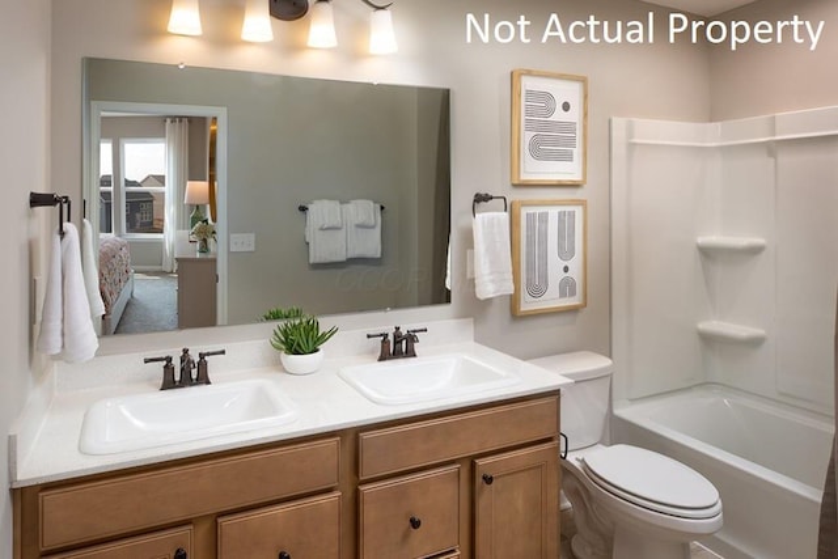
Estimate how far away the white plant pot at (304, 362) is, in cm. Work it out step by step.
Edge pixels: (280, 360), (323, 358)
Real size ≈ 15.0 cm
Apparent size = sqrt((323 - 280)^2 + (360 - 358)^2) = 43 px
Focal length ≈ 570 px
Distance = focal length * real size / apparent size = 570 * 15.0 / 43 = 198.8 cm
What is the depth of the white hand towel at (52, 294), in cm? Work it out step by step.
Edge pixels: (53, 235), (53, 356)
Real size ≈ 30.0 cm
Apparent size = 356 - 235 = 121 px
Distance = focal length * real size / apparent size = 570 * 30.0 / 121 = 141.3 cm
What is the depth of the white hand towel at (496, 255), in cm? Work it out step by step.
Edge pixels: (489, 211), (495, 298)
Real size ≈ 35.6 cm
Apparent size = sqrt((495 - 489)^2 + (298 - 211)^2) = 87 px
Distance = focal length * real size / apparent size = 570 * 35.6 / 87 = 233.2 cm
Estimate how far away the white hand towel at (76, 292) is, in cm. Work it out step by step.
Edge pixels: (73, 224), (74, 363)
Real size ≈ 35.2 cm
Apparent size = sqrt((74 - 73)^2 + (363 - 224)^2) = 139 px
Distance = focal length * real size / apparent size = 570 * 35.2 / 139 = 144.3 cm
